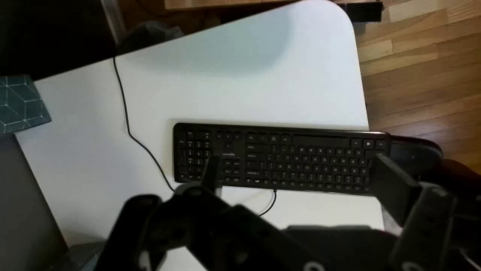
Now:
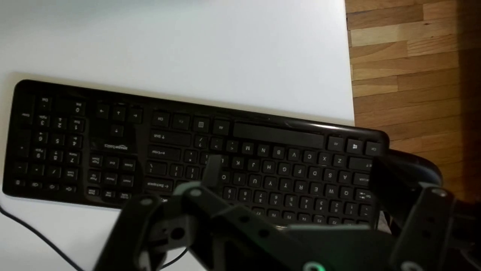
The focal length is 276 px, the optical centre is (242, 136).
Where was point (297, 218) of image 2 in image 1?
[334, 187]
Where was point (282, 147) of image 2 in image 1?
[322, 147]
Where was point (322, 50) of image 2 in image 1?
[344, 86]
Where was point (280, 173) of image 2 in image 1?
[322, 162]
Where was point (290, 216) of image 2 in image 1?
[330, 186]
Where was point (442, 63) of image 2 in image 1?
out of view
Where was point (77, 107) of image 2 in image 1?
[206, 135]
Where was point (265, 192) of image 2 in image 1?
[314, 173]
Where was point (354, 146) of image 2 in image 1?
[368, 143]
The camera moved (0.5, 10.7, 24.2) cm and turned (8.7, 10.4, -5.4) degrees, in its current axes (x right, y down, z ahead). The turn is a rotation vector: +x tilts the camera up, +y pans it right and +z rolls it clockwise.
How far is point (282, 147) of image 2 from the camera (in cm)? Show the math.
In image 1: (322, 147)
Lens distortion: small
Without the rotation = (322, 147) rotated by (-8.7, -10.4, 5.4) degrees = (268, 194)
Parallax in y = 194 - 147 = 47 px
Pixels from centre = 194 - 136 = 58 px
Depth = (focal length × move down - pixels from centre × move ahead) / parallax = (276 × 10.7 - 58 × 24.2) / 47 = (2953.2 - 1403.6) / 47 = 1549.6 / 47 = 33.0 cm
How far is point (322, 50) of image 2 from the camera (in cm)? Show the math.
In image 1: (344, 86)
Lens distortion: small
Without the rotation = (344, 86) rotated by (-8.7, -10.4, 5.4) degrees = (291, 137)
Parallax in y = 137 - 50 = 87 px
Pixels from centre = 137 - 136 = 1 px
Depth = (focal length × move down - pixels from centre × move ahead) / parallax = (276 × 10.7 - 1 × 24.2) / 87 = (2953.2 - 24.2) / 87 = 2929 / 87 = 33.7 cm
